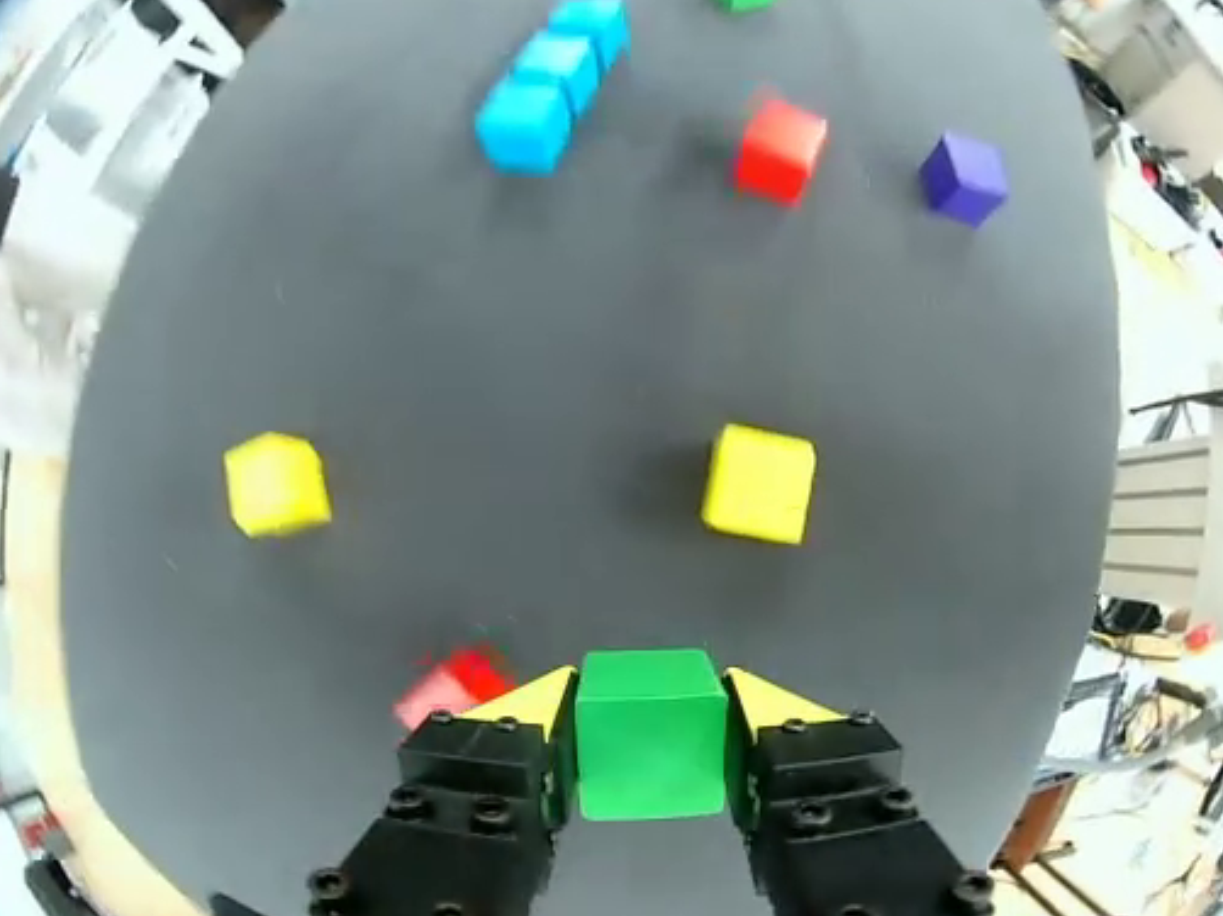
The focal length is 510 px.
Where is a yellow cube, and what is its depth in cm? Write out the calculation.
Location: (763, 471)
Edges: (750, 537), (769, 434)
Size in pixels = √((769 - 750)² + (537 - 434)²) = 105 px
Actual size ≈ 3.3 cm
Distance = focal length · actual size / size in pixels = 510 · 3.3 / 105 = 16.0 cm
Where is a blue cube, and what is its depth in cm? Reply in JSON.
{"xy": [525, 123], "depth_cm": 16.8}
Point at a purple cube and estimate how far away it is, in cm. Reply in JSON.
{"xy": [963, 171], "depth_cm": 16.4}
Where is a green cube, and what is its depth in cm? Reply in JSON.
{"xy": [651, 715], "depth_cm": 9.0}
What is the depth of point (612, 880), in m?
0.17
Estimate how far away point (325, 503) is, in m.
0.19
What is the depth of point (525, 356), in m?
0.19
